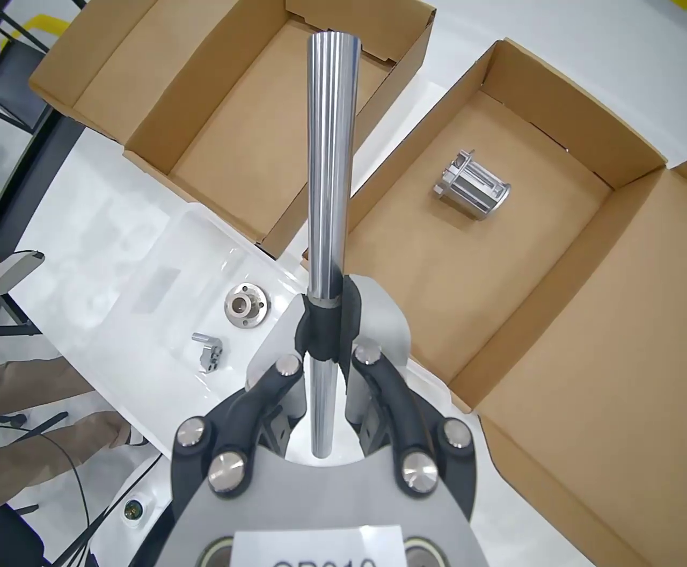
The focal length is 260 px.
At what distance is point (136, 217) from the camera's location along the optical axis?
1.146ft

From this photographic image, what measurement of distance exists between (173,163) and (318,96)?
351 millimetres

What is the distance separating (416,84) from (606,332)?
1.167 feet

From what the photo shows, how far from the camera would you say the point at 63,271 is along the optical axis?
1.187 feet

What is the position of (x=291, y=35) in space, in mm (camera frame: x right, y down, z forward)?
(-67, -340, 332)

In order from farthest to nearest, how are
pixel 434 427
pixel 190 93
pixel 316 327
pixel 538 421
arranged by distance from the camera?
pixel 190 93
pixel 538 421
pixel 316 327
pixel 434 427

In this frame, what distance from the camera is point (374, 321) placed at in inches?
3.85

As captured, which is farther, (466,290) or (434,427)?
(466,290)

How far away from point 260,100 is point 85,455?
1.170 meters

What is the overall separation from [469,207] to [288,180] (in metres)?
0.220

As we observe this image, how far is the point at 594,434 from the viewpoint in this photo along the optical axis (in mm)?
205

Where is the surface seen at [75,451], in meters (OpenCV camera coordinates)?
(-0.834, 0.532, 0.742)

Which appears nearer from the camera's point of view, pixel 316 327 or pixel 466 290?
pixel 316 327

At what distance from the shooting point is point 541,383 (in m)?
0.220

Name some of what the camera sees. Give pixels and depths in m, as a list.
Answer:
- steel rod (330, 160): 0.093 m

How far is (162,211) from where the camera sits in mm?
343

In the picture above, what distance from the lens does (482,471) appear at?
28.7cm

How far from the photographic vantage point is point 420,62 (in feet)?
1.005
